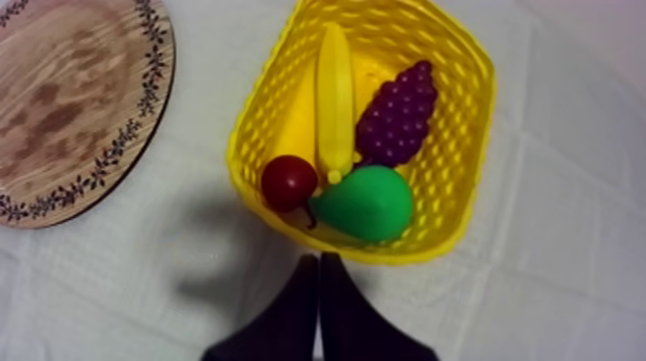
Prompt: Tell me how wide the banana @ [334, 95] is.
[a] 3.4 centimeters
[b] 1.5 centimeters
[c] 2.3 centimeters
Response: [a]

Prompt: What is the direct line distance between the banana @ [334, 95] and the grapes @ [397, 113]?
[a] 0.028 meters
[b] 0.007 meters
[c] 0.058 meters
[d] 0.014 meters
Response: [c]

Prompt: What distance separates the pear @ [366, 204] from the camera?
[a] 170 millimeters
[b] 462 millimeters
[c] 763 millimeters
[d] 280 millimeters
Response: [d]

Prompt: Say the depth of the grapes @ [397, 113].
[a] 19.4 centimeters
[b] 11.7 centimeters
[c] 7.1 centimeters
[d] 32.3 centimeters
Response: [d]

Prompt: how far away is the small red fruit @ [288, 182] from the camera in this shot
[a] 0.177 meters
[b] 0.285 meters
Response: [b]

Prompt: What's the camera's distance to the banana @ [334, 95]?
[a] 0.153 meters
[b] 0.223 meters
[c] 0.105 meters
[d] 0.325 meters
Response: [d]

